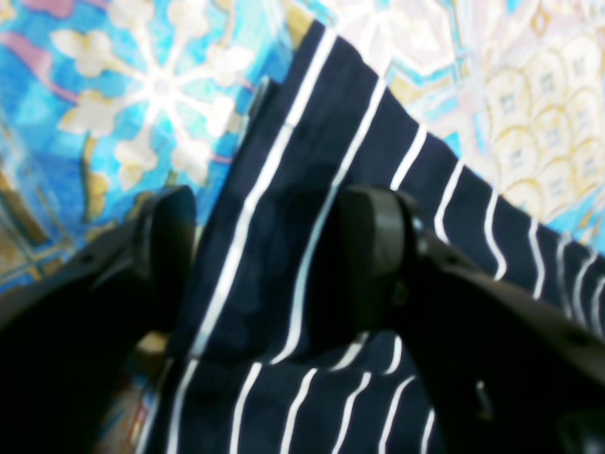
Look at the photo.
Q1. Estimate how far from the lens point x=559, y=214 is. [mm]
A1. 203 mm

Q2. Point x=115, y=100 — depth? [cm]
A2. 9.5 cm

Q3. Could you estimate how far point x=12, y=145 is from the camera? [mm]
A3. 86 mm

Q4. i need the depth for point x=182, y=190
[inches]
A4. 3.9 in

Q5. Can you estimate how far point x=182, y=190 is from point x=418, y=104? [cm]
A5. 10.4 cm

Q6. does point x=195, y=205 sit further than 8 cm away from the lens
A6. yes

